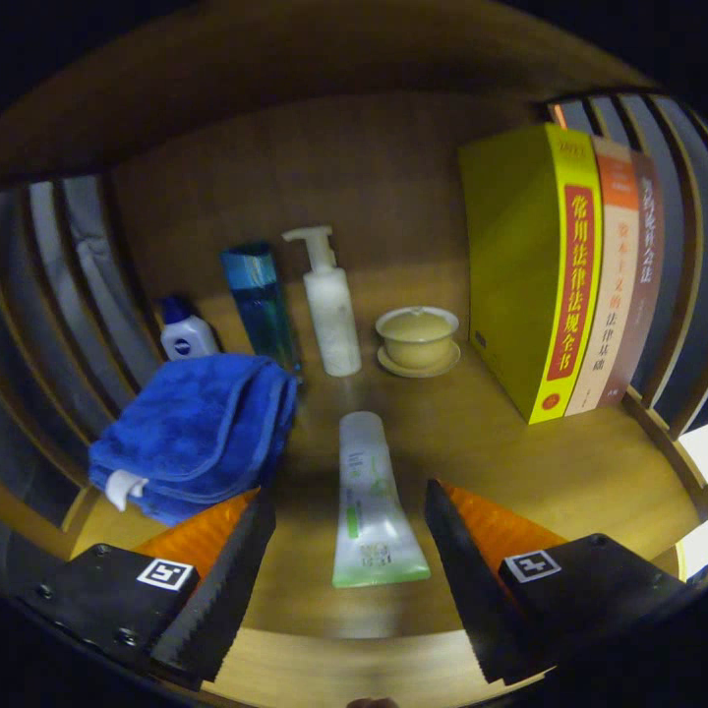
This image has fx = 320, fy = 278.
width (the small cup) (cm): 7
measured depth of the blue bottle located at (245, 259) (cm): 28
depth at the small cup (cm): 31
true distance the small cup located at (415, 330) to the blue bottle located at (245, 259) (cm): 19
